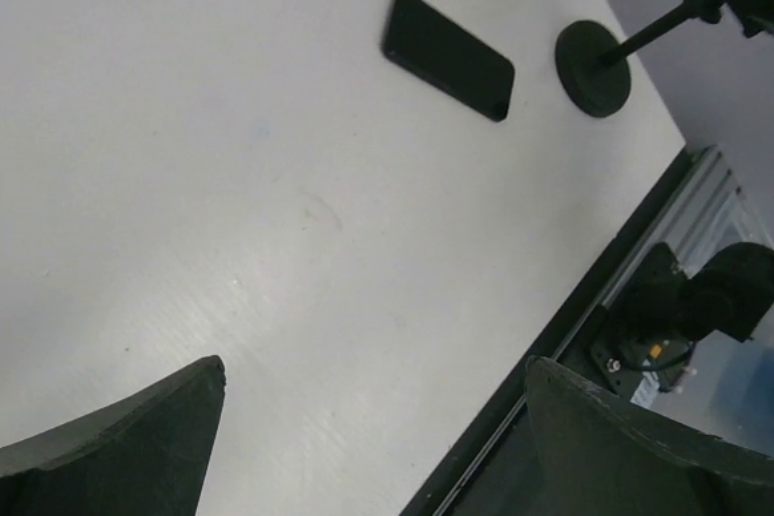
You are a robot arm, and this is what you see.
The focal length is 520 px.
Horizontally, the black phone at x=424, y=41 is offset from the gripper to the right.
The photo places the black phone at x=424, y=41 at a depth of 0.48 m.
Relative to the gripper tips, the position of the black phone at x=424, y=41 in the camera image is higher.
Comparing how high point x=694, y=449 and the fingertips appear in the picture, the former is lower.
